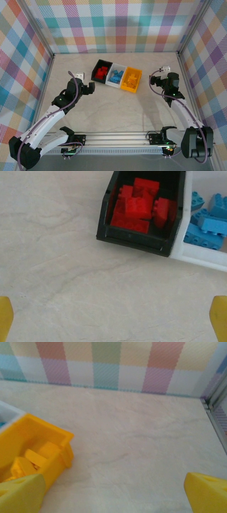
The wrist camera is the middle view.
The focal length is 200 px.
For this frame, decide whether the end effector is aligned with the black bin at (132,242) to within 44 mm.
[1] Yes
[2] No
2
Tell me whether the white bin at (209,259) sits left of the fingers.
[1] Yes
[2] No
2
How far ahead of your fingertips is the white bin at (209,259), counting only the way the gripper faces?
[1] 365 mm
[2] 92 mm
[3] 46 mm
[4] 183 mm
4
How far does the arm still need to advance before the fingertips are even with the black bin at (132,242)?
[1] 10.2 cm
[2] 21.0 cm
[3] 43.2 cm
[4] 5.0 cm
2
